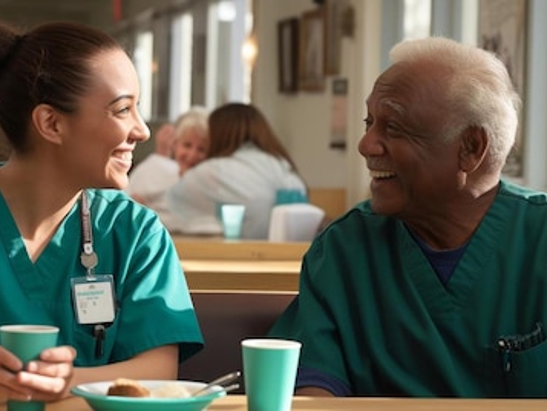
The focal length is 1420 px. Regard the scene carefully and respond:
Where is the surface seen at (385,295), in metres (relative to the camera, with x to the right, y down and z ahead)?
(0.17, 0.14, 2.18)

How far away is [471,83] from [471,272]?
292 mm

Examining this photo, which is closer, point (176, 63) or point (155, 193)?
point (155, 193)

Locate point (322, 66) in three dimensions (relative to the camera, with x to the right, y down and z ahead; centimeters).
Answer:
(30, -85, 868)

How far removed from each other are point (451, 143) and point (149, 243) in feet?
1.63

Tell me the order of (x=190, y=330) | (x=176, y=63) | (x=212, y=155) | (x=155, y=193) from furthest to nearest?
(x=176, y=63) > (x=155, y=193) > (x=212, y=155) > (x=190, y=330)

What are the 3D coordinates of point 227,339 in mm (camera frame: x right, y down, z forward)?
(-73, 213, 2253)

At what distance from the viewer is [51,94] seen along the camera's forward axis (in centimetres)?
214

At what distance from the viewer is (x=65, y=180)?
2.16 metres

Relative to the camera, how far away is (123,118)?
2.13 metres

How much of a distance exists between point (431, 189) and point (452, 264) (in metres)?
0.13

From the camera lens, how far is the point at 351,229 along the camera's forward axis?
225cm

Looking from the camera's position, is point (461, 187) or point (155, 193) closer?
point (461, 187)

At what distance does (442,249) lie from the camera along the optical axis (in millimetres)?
2235

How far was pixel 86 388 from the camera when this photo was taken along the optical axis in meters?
1.56

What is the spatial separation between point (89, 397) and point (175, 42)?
12011mm

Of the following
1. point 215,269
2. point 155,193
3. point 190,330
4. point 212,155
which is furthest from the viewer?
point 155,193

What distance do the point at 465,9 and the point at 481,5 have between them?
0.38 meters

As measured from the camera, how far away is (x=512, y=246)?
2.18m

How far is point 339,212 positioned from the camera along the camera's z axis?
24.7 ft

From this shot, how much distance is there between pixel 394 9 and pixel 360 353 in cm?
600

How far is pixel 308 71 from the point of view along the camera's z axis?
29.5ft
